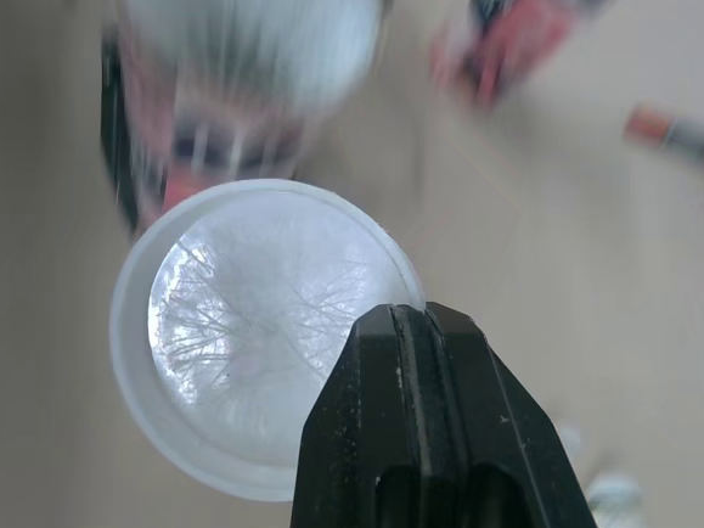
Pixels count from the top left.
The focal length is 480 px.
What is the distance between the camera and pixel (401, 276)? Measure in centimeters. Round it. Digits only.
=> 11
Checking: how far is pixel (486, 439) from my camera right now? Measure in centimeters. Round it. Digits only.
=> 6
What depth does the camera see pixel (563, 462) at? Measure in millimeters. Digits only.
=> 58
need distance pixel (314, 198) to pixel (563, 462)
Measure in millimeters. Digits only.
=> 77
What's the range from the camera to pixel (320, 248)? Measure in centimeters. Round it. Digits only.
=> 11
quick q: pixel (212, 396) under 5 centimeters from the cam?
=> No
